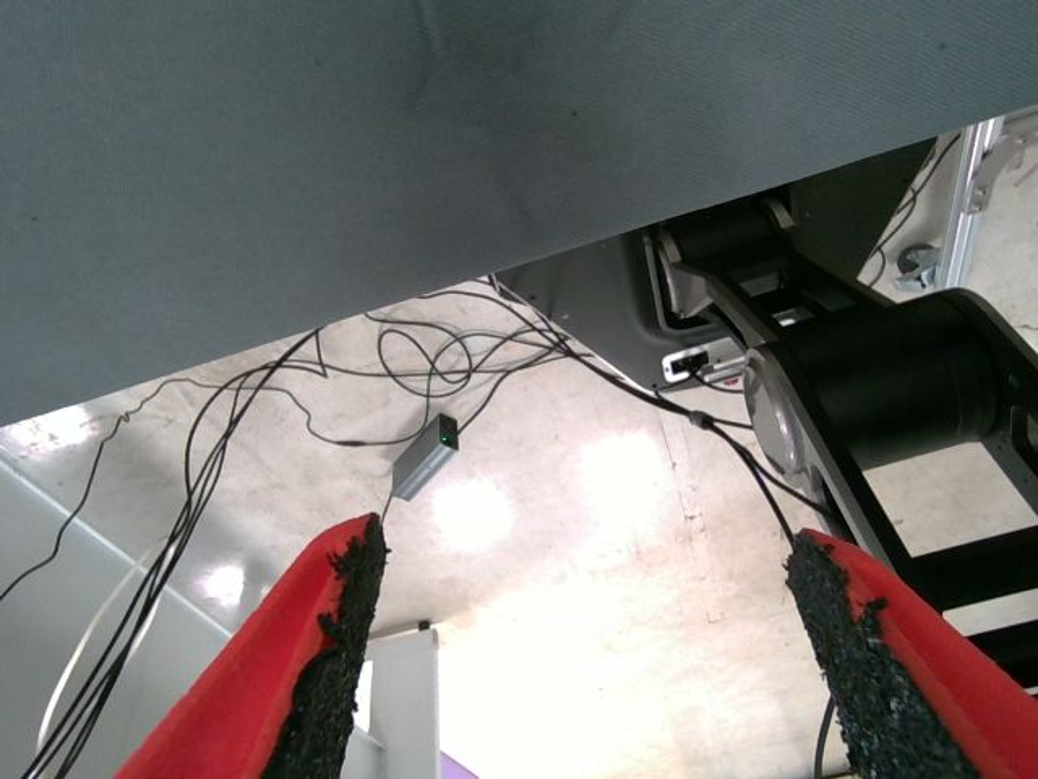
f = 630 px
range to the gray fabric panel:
17.9 centimeters
